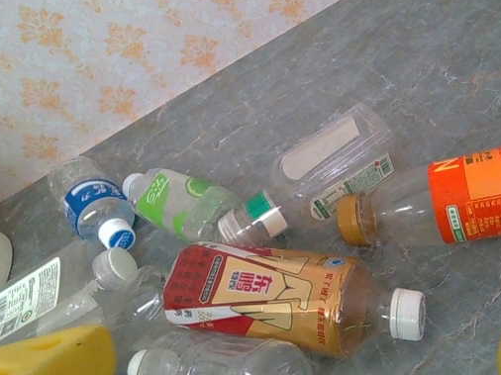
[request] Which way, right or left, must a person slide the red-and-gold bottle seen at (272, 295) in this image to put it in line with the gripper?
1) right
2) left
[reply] 1)
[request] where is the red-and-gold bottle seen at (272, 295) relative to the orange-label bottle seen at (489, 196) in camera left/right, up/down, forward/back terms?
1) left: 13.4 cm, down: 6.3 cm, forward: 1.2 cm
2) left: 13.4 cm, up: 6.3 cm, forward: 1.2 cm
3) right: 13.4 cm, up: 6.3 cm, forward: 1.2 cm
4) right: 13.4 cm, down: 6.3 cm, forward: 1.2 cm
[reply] 1)
